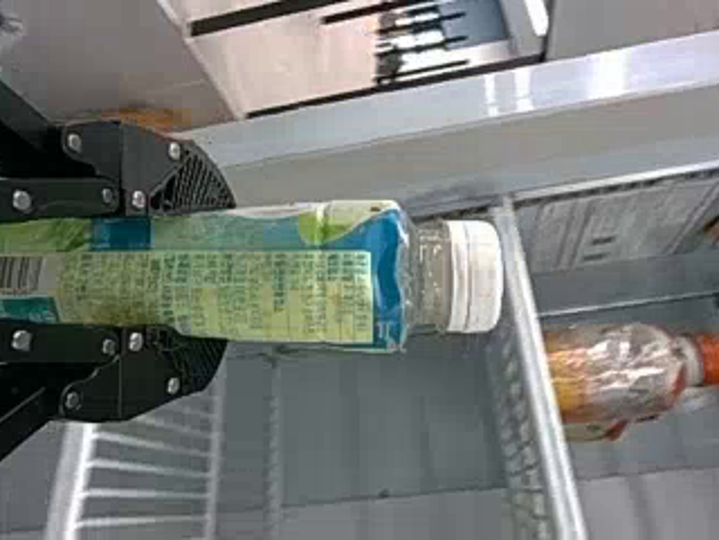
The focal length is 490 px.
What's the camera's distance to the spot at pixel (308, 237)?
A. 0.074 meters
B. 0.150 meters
B
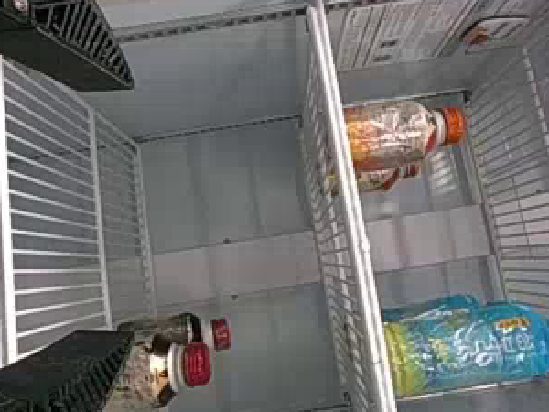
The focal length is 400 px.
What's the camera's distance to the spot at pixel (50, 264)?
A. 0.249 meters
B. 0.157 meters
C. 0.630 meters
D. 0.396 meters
C
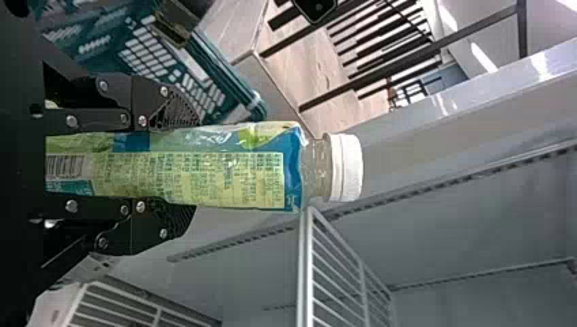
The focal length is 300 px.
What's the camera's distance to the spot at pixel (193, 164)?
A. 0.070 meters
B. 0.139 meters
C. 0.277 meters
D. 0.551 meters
B
